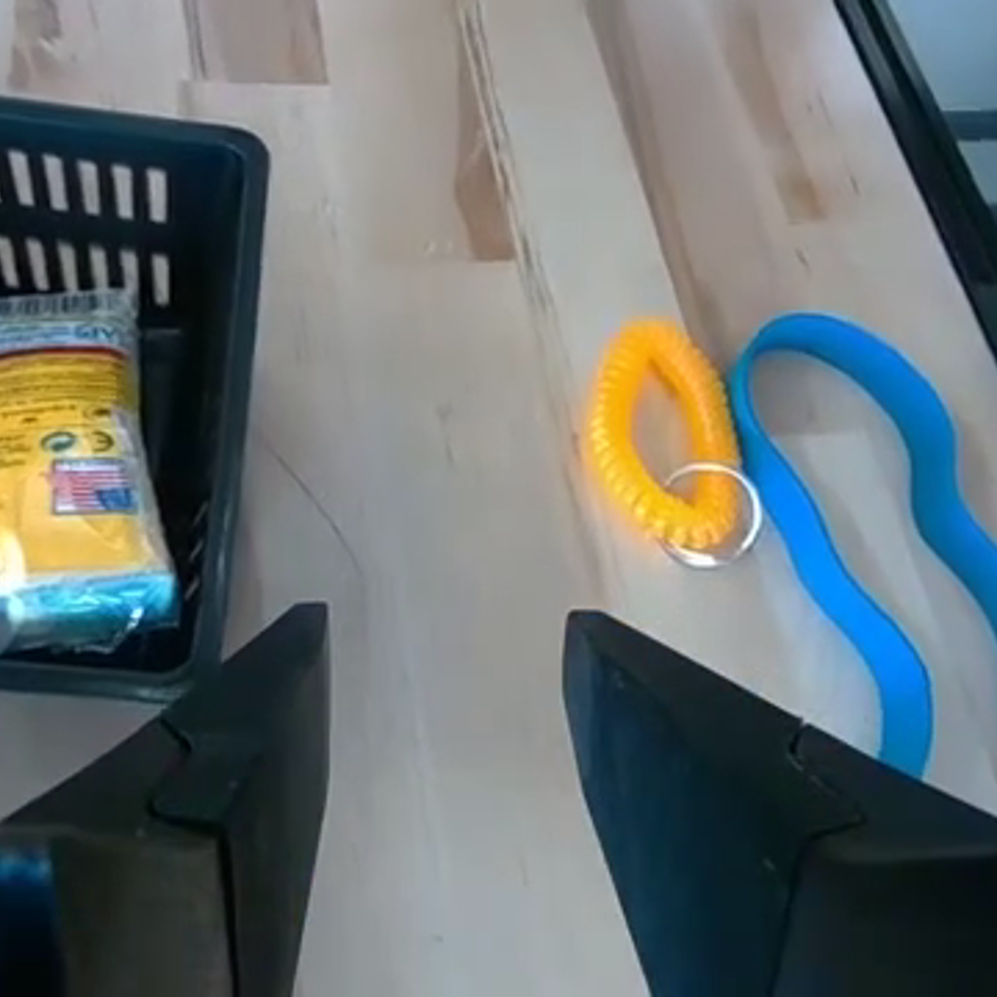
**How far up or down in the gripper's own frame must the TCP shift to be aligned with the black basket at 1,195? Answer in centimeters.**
5.3 cm up.

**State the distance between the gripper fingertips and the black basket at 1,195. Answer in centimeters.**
Roughly 14.1 cm.

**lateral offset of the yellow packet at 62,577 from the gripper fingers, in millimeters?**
56 mm to the left.

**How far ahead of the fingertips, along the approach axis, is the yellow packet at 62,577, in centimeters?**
Roughly 2.7 cm.

